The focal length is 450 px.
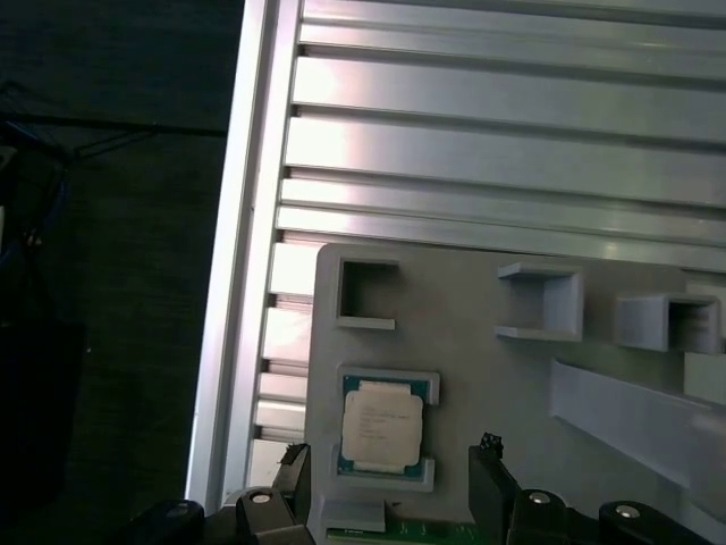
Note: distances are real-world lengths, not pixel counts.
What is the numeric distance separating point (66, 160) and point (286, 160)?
39.58 inches

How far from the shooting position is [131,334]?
1.118 meters

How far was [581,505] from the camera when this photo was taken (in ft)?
0.840

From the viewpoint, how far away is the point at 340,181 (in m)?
0.280

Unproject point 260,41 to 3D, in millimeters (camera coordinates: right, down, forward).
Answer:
(-64, -150, 283)

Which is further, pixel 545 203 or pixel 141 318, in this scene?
pixel 141 318

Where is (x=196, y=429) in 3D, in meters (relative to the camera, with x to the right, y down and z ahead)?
(-0.100, 0.092, 0.272)

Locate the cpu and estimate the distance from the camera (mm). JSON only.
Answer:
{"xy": [383, 422], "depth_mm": 246}

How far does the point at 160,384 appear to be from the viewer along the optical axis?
3.618ft

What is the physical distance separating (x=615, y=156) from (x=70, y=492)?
1.344m

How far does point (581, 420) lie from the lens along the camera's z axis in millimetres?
225

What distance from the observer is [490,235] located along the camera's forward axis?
0.895 feet

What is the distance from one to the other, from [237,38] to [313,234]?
1.104 metres

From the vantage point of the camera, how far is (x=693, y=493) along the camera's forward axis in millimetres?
132

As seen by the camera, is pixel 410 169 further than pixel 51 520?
No

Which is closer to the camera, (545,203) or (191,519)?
(191,519)

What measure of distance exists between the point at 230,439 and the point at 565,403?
0.195 m

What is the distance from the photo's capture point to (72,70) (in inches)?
46.59
